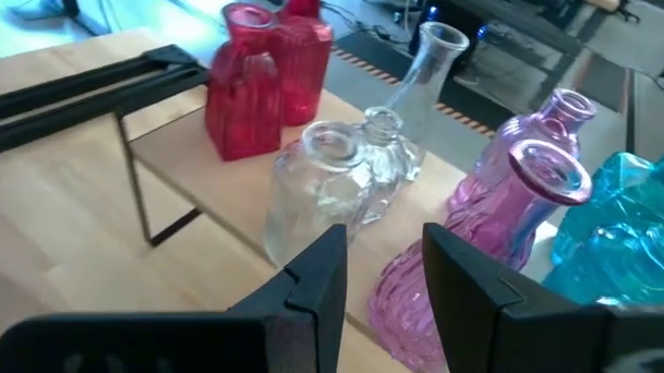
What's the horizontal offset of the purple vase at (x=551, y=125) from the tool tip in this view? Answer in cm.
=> 12.2 centimetres right.
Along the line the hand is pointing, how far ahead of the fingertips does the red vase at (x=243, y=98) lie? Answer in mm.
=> 167 millimetres.
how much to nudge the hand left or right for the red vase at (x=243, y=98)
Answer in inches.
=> 3.6 inches left.
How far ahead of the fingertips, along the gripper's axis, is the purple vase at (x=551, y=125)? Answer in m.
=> 0.139 metres.
